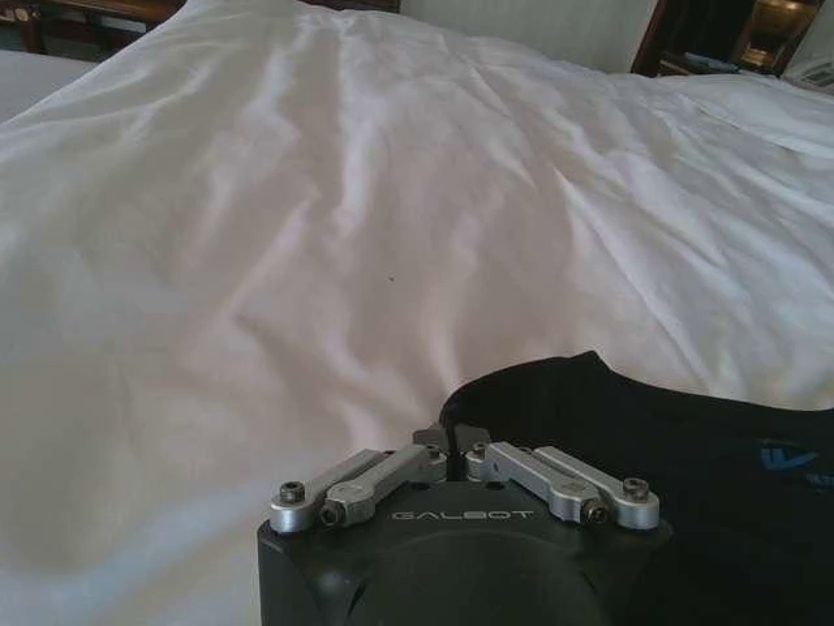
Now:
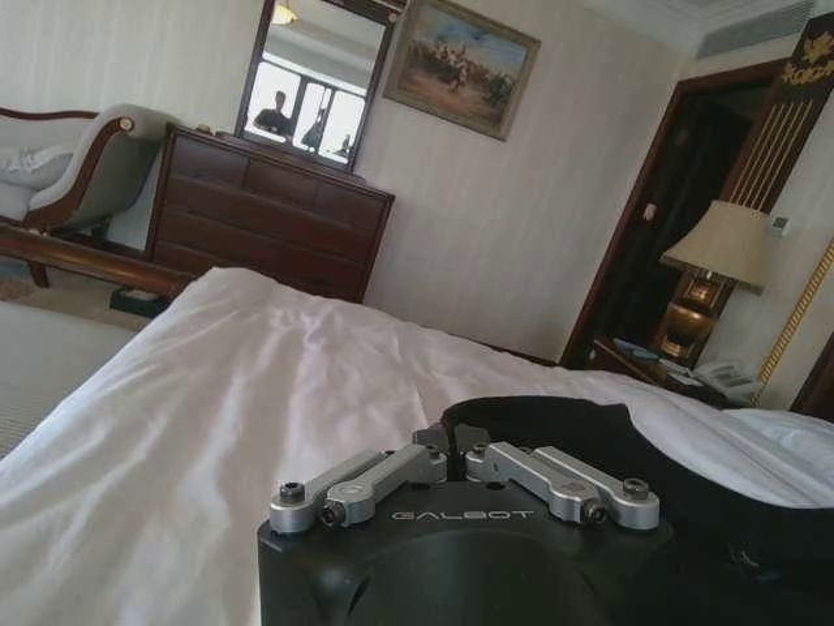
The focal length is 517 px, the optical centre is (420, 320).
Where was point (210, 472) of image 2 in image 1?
[266, 107]
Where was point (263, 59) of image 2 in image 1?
out of view
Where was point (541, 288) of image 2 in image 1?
[594, 20]
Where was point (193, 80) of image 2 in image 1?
out of view
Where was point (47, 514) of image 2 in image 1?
[104, 115]
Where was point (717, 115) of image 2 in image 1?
out of view
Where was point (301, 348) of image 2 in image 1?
[338, 40]
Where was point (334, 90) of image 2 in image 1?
out of view
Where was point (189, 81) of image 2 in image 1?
out of view
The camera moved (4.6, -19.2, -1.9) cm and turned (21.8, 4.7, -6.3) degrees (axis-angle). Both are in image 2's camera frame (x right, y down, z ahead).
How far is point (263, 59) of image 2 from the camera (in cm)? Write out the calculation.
In image 1: out of view, so can't triangulate
Estimated depth ≈ 282.6 cm
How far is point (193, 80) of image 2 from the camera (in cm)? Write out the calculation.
In image 1: out of view, so can't triangulate
Estimated depth ≈ 283.5 cm
